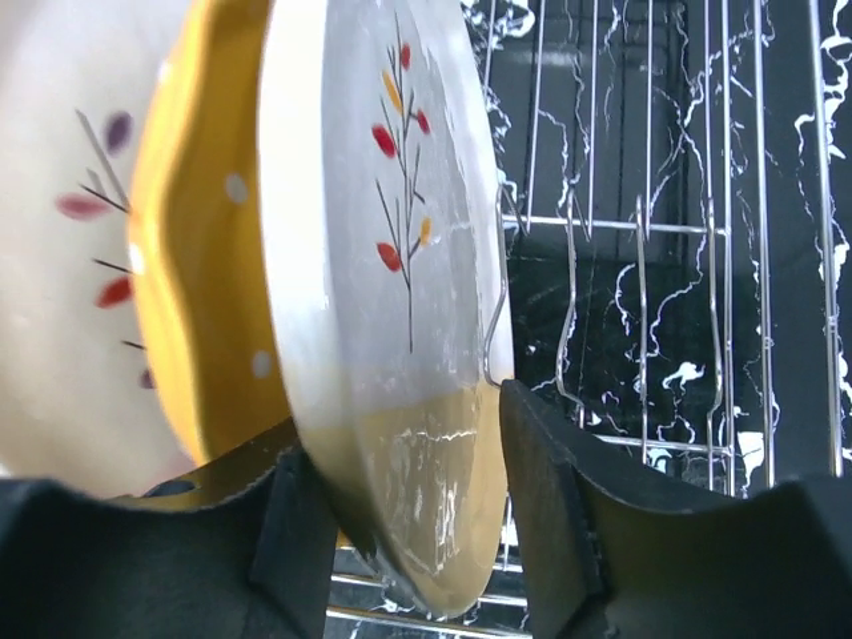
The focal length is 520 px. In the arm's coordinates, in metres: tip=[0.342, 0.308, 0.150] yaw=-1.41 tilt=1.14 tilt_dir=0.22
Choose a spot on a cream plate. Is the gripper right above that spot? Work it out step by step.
Cream plate: at (388, 268)
Going straight down, the gripper lands at: (425, 393)
Error right in the picture ≈ -0.002 m
Error up in the picture ≈ 0.020 m
Picture right, in the arm's axes = (cos(yaw), sin(yaw)) = (cos(-1.41), sin(-1.41)) = (0.160, -0.987)
Picture up, in the arm's axes = (-sin(yaw), cos(yaw)) = (0.987, 0.160)
Move = error right × picture right + error up × picture up = -0.002 × (0.160, -0.987) + 0.020 × (0.987, 0.160) = (0.019, 0.005) m
Target = tip + move = (0.342, 0.308) + (0.019, 0.005) = (0.361, 0.313) m
Length of the move = √(0.019² + 0.005²) = 0.01965 m
Lined up (within 0.02 m)? 0.01965 < 0.02, so yes
